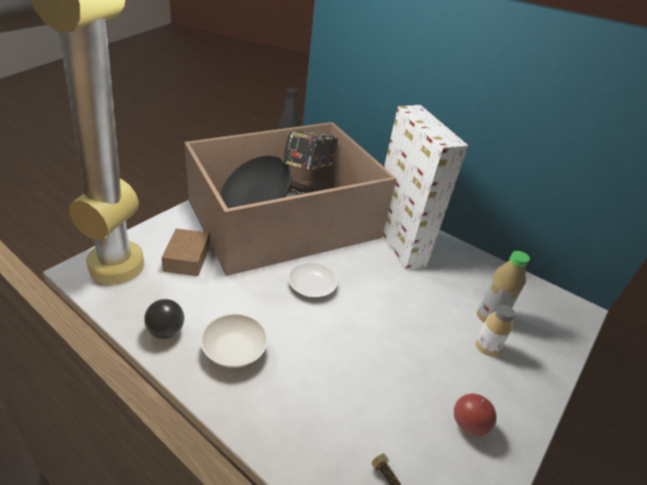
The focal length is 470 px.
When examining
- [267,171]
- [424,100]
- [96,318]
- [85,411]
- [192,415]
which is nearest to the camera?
[85,411]

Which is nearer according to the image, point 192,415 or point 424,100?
point 192,415

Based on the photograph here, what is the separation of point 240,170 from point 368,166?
1.012 ft

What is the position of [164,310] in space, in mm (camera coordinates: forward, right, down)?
(812, -282, 120)

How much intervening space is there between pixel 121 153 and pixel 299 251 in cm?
194.2

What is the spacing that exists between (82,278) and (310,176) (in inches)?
25.95

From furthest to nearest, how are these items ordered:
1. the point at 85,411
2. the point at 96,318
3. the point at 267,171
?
the point at 267,171
the point at 96,318
the point at 85,411

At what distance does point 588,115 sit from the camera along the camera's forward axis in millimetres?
1020

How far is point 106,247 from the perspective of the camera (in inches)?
35.54

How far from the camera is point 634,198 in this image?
3.411 ft

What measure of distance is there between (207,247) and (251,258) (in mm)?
115

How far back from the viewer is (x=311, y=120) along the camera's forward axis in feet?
4.802

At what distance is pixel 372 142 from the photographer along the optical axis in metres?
1.367

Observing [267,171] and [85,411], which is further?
[267,171]

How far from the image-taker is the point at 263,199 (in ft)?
3.594

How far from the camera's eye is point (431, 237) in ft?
3.429

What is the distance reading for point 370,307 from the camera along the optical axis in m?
0.982

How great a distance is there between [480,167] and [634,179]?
31.2cm

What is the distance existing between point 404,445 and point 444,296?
0.369 meters

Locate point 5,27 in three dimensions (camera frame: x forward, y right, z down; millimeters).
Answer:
(689, -491, -333)

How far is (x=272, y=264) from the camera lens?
104.6 centimetres

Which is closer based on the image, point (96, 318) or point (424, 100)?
point (96, 318)

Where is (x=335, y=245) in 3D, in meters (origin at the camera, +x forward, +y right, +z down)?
(1.108, 0.026, 0.008)
